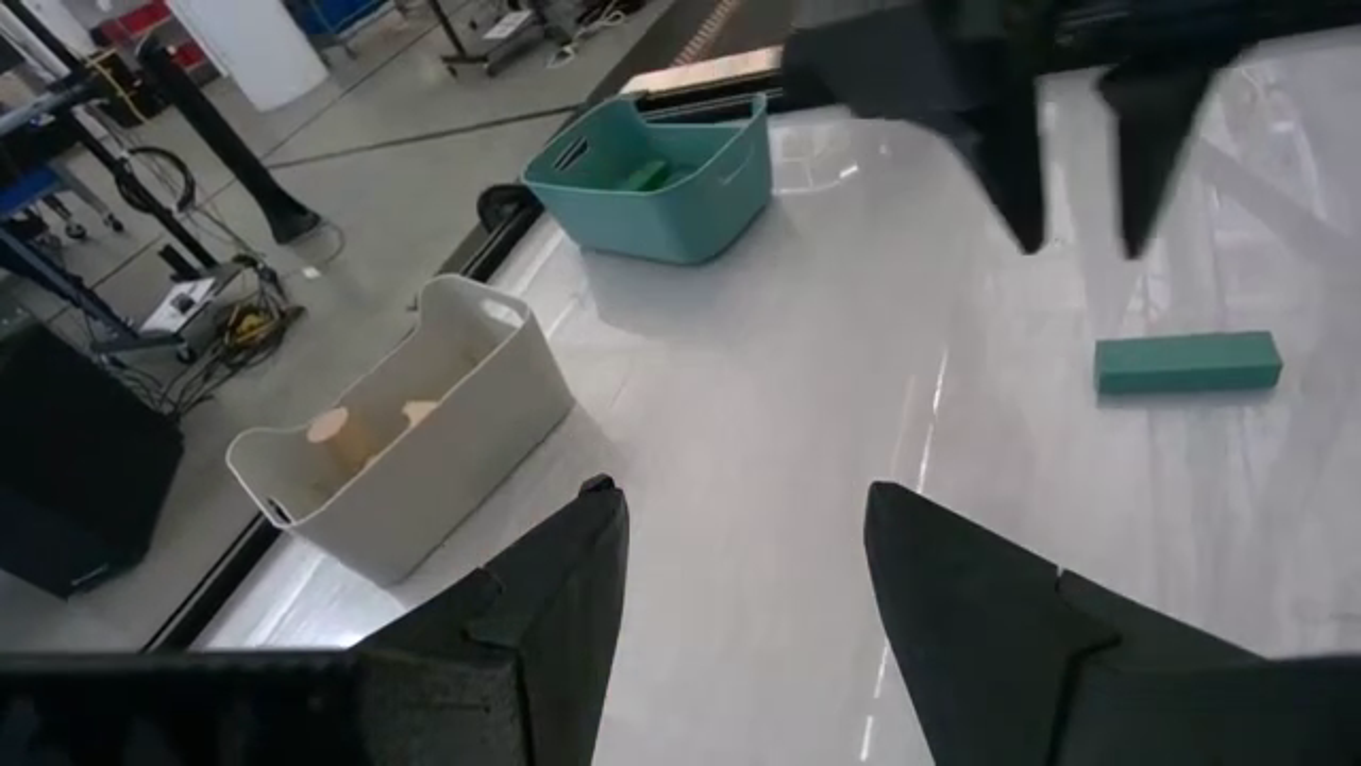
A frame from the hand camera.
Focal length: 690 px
distance the green block @ (1217,360) to the teal bin @ (660,192): 35 cm
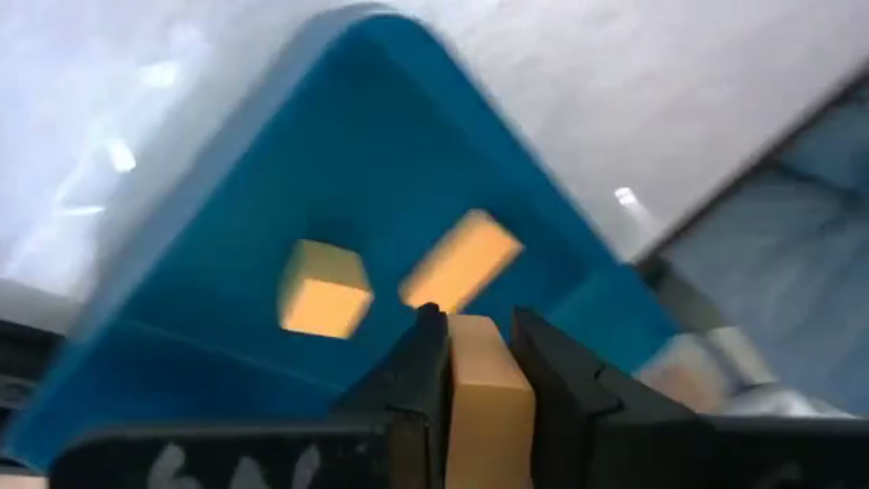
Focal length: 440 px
distance the orange block @ (478,249) to the tan block @ (493,394): 16 cm
